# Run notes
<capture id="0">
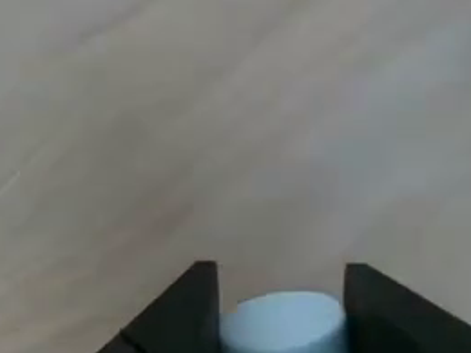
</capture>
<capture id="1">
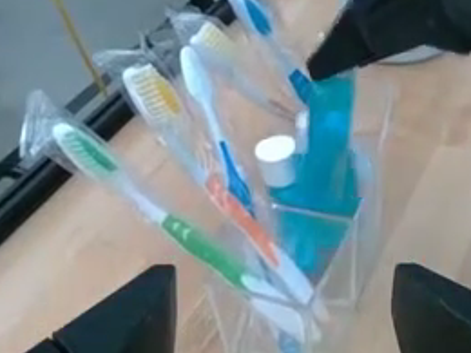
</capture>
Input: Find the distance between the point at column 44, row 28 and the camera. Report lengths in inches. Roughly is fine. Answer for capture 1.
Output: 100 in
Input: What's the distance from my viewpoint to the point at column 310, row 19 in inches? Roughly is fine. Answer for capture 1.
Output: 24 in
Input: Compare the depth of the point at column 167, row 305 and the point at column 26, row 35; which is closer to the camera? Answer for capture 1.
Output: the point at column 167, row 305
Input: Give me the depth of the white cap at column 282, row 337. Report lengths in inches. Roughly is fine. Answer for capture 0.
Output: 4 in
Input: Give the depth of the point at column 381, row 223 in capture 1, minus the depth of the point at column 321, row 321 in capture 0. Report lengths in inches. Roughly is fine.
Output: 12 in
